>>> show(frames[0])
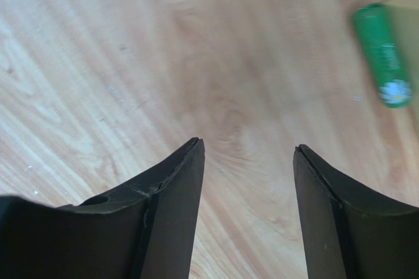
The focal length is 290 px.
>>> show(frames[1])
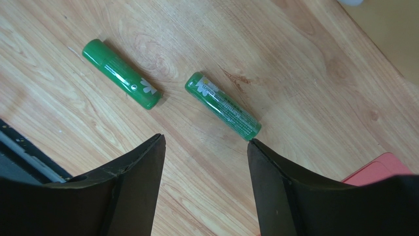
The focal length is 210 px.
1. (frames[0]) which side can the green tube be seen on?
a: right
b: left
a
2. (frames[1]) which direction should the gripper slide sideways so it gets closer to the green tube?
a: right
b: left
b
